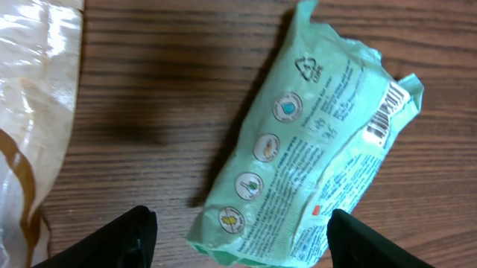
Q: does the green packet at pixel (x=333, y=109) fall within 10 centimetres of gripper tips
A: Yep
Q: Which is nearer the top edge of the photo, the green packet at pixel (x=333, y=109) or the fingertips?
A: The green packet at pixel (x=333, y=109)
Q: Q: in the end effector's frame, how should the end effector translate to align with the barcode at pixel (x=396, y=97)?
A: Right: 7 centimetres, up: 4 centimetres
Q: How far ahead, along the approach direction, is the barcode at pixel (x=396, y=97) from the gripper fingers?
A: Roughly 4 centimetres
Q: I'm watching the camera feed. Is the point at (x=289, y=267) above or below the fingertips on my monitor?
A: Below
